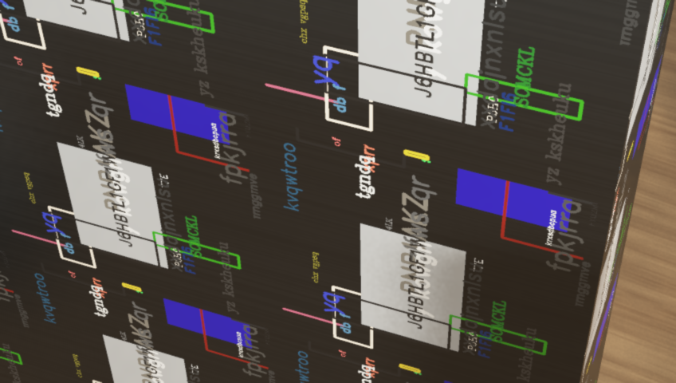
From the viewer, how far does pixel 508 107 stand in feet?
0.879

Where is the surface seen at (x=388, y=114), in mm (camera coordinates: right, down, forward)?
(10, -15, 281)

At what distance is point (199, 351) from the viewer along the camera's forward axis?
0.371 meters

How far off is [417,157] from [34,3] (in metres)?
0.086

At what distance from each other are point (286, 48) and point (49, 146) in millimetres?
79

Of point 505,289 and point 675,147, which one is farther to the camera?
point 675,147

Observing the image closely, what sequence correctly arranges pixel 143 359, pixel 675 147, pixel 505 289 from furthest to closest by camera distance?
pixel 675 147, pixel 143 359, pixel 505 289

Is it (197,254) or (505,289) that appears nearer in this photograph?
(505,289)

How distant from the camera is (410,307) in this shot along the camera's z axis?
1.063 feet

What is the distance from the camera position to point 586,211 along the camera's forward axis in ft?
0.921

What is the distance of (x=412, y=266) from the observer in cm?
31.3

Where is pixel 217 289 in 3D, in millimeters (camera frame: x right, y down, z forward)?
(-30, 24, 347)

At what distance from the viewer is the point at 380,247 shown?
0.312 meters

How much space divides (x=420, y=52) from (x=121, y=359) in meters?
0.160

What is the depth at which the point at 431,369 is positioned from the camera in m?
0.339

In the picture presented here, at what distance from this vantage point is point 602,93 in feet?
0.844

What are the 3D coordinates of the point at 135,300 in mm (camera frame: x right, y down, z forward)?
(-52, 28, 364)

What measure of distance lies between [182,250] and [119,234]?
0.017 metres

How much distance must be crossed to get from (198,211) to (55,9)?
0.060m

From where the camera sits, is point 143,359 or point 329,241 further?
point 143,359

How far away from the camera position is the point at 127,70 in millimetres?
300

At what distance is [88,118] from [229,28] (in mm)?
53

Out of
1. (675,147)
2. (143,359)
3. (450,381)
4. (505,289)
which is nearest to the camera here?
(505,289)
